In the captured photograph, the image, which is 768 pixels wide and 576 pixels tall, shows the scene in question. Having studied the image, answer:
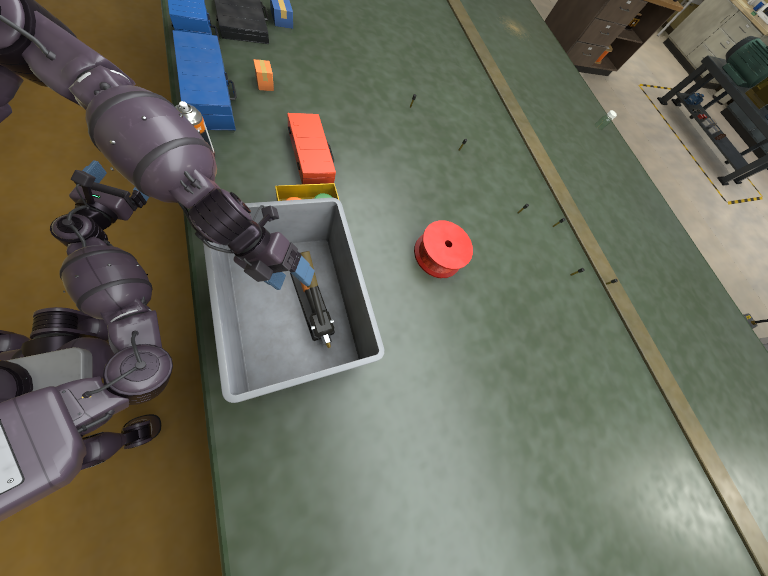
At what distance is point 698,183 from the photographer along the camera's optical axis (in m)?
3.669

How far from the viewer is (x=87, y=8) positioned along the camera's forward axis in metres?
1.958

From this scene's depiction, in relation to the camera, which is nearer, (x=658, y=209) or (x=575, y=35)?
(x=658, y=209)

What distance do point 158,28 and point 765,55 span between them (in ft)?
21.780

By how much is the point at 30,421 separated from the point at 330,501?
524 mm

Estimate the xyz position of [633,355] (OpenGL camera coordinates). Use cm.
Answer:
(91.0, -24.6, -101.2)

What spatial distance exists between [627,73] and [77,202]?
6.620m

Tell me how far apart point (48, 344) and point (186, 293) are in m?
0.681

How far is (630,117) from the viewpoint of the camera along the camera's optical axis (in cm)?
380.0

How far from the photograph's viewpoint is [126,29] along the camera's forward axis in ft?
6.520

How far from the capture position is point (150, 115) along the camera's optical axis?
14.61 inches

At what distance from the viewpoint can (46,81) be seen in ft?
1.213

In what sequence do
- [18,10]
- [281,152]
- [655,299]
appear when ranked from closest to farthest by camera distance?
[18,10], [281,152], [655,299]

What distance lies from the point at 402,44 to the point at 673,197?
156.48 inches

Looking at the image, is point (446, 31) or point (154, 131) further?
point (446, 31)

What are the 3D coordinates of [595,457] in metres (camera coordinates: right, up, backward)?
(0.628, -0.503, -0.824)

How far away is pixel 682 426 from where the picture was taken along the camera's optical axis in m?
0.945

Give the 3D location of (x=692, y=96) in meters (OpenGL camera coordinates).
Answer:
(4.473, 2.777, -4.023)

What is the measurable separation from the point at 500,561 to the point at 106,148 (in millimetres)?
1094

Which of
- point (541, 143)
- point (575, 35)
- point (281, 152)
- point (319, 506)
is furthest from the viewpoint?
point (575, 35)

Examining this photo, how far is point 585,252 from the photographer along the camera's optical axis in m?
1.132

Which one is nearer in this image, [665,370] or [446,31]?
[665,370]

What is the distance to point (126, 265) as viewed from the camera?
58.1cm
